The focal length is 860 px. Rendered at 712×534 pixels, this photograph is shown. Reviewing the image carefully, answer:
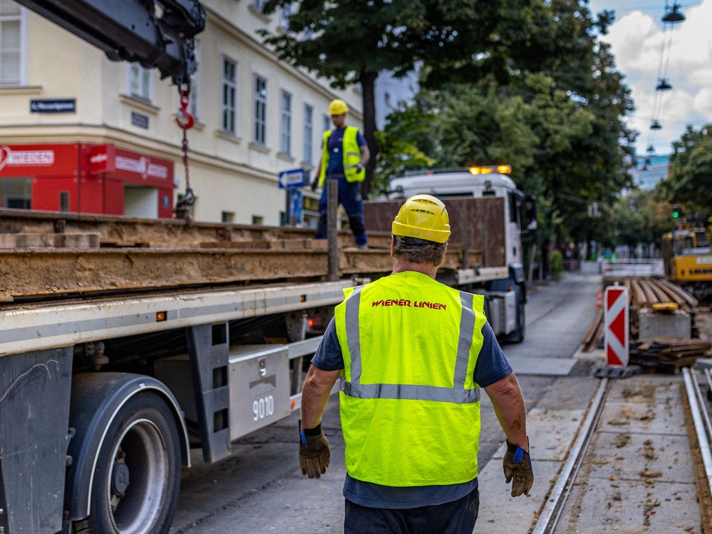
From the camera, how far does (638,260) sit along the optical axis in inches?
1534

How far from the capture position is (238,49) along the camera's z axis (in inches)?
873

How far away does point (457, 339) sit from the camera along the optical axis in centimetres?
291

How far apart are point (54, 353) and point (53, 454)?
442 millimetres

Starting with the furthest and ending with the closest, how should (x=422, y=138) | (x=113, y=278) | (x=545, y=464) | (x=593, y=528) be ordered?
(x=422, y=138), (x=545, y=464), (x=593, y=528), (x=113, y=278)

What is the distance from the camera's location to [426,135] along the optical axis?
1057 inches

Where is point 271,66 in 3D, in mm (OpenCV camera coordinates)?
(-2432, -5735, 24480)

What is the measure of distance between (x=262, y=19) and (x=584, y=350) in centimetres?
1381

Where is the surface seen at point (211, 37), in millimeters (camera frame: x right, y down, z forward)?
(-3488, -5541, 20618)

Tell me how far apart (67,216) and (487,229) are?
30.0 ft

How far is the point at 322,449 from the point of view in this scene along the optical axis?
10.5ft

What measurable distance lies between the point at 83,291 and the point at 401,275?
1.81 meters

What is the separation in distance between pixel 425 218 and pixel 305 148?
25.4 metres

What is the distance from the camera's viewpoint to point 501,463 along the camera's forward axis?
6782 millimetres

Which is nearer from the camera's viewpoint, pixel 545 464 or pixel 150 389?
pixel 150 389

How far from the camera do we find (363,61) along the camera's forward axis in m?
18.0

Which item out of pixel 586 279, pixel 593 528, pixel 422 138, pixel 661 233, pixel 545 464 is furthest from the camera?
pixel 661 233

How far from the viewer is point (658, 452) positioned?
7.09 metres

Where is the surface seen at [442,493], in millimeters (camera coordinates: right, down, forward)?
(290, 760, 2898)

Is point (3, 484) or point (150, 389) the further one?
point (150, 389)

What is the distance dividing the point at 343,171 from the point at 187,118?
205 centimetres

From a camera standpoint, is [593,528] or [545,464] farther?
[545,464]

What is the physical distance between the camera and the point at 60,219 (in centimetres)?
638
